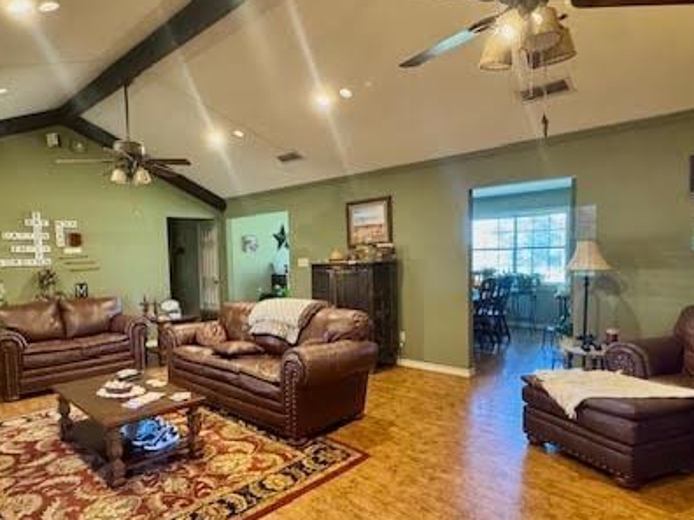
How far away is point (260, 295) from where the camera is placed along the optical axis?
892cm

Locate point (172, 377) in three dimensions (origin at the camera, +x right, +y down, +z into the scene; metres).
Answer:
(-1.85, 1.25, 4.55)

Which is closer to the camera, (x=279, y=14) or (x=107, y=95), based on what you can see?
(x=279, y=14)

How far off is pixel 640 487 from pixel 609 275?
2214 millimetres

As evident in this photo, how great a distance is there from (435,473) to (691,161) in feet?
10.9

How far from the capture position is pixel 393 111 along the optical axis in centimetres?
469

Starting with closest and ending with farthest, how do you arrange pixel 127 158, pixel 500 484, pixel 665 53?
1. pixel 500 484
2. pixel 665 53
3. pixel 127 158

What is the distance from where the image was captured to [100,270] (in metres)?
6.58

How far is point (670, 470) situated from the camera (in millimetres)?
2786

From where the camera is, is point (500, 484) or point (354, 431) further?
point (354, 431)

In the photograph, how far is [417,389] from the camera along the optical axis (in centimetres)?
472

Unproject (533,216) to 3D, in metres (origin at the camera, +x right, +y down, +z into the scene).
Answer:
(3.23, -0.72, 8.34)

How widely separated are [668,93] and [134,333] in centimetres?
572

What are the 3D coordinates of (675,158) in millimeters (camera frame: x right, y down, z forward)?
(2719, -824, 4093)

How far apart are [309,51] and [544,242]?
5.89 m

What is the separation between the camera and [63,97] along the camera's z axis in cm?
538

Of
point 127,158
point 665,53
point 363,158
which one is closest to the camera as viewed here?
point 665,53

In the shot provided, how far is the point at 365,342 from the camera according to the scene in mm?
3783

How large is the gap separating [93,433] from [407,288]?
3.86 meters

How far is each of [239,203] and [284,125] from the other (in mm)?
2904

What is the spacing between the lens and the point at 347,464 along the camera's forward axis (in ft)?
9.57

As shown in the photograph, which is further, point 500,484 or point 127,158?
point 127,158

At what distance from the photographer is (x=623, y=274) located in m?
4.34
